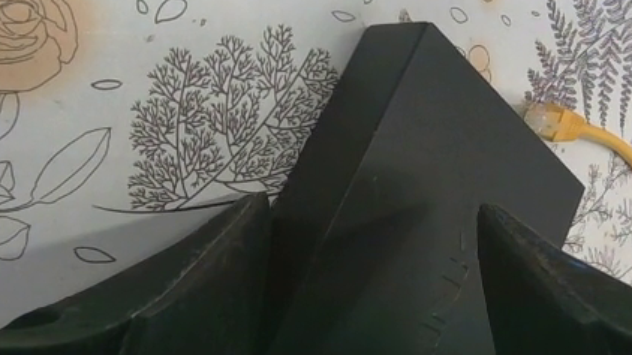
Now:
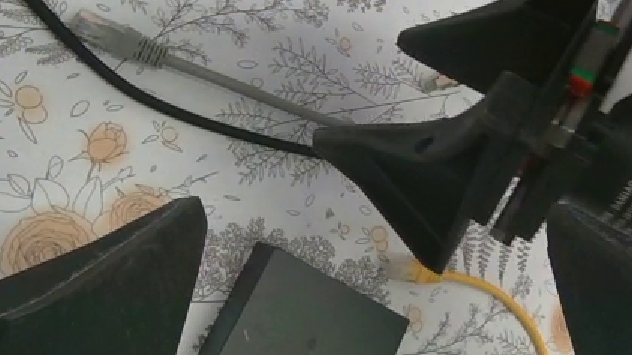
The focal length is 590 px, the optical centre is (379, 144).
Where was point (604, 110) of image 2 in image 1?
out of view
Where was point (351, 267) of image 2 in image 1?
hidden
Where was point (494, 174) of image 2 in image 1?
moved
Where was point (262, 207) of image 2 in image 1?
[288, 5]
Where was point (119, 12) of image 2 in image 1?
out of view
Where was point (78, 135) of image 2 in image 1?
out of view
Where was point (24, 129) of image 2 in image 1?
out of view
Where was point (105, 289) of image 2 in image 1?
on the gripper
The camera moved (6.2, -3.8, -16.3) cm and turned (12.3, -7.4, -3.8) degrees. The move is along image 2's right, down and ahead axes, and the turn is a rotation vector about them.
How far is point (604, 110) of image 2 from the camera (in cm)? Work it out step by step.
In image 1: out of view, so can't triangulate
Estimated depth ≈ 17.3 cm
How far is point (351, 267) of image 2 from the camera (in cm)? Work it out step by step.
In image 1: hidden, so can't triangulate
Estimated depth ≈ 35.3 cm
